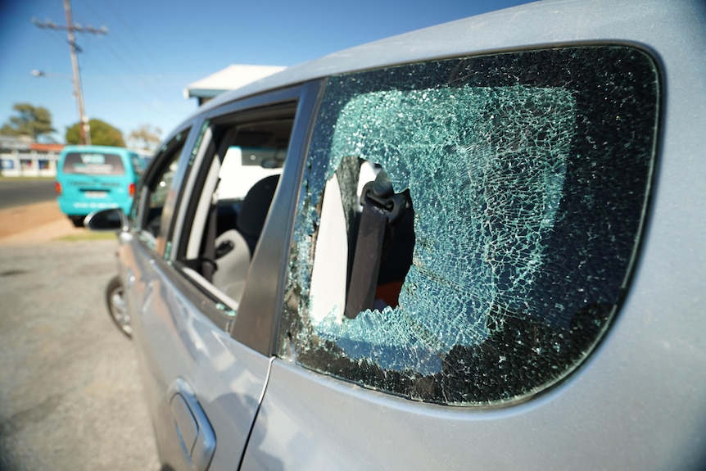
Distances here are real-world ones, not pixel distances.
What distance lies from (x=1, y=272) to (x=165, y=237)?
6027mm

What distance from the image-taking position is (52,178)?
114 ft

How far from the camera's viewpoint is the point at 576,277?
0.51 meters

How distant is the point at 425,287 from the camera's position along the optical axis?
0.71m

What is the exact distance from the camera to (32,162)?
4247 centimetres

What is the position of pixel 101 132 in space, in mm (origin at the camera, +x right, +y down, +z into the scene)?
(-34233, -14027, 47219)

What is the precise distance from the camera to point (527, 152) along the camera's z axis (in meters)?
0.59

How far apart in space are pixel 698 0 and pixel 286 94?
0.94 m

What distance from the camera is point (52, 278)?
216 inches

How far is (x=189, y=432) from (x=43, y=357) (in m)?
3.29

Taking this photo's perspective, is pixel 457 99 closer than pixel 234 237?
Yes

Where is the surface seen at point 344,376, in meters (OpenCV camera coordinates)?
(-0.02, 0.31, 0.75)

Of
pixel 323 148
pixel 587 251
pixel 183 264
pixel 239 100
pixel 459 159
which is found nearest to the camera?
pixel 587 251

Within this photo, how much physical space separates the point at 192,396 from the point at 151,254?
1.29 meters

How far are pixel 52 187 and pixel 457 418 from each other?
32.4 meters

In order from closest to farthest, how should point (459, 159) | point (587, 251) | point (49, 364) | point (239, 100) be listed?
point (587, 251) → point (459, 159) → point (239, 100) → point (49, 364)

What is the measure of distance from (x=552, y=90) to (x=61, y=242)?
10070mm

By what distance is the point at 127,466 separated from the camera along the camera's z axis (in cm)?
208

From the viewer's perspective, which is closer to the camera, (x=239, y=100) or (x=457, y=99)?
(x=457, y=99)

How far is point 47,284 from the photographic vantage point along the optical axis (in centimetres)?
519

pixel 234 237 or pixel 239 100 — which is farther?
pixel 234 237

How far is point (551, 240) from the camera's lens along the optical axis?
546 mm

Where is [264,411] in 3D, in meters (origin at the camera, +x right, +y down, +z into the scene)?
(-0.21, 0.41, 0.82)
